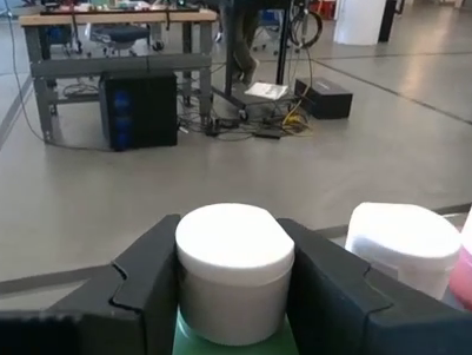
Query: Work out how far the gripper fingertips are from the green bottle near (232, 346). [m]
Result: 0.033 metres from the fingertips.
